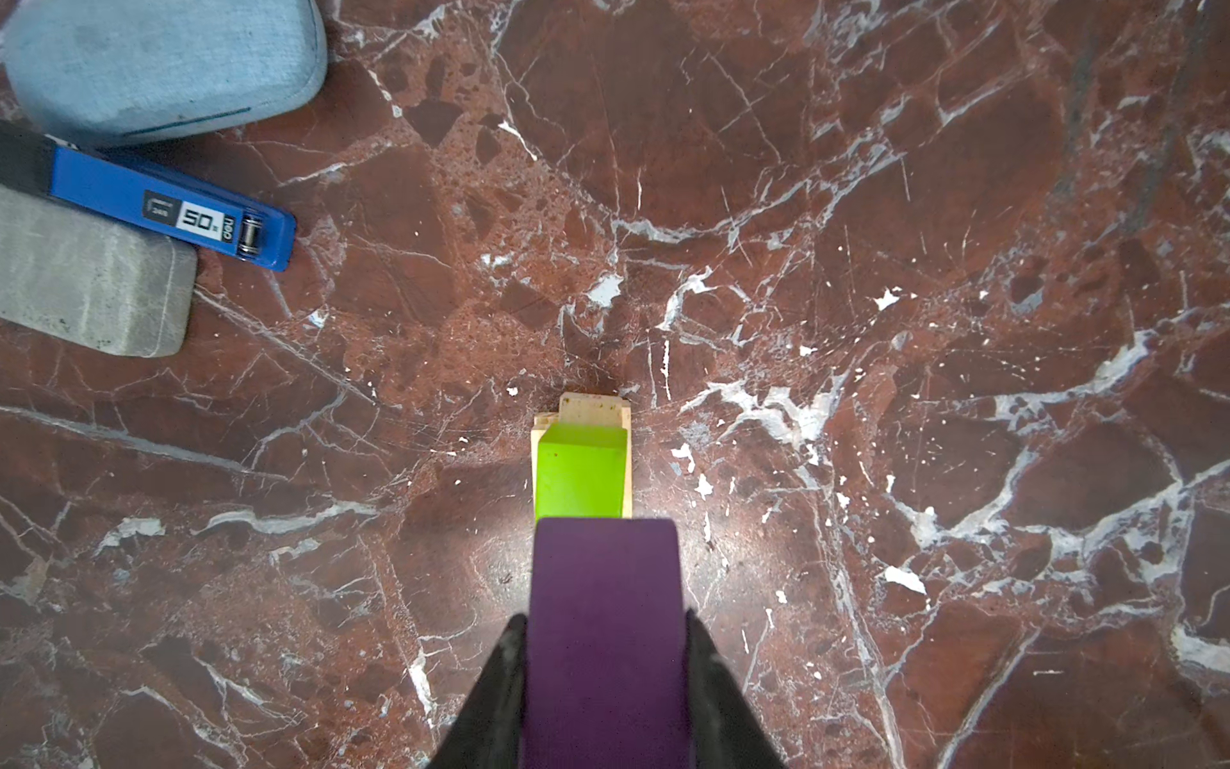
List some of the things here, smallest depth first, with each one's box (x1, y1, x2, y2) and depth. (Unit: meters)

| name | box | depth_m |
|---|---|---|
| bright green block | [535, 423, 627, 520] | 0.144 |
| blue stapler | [0, 122, 296, 271] | 0.212 |

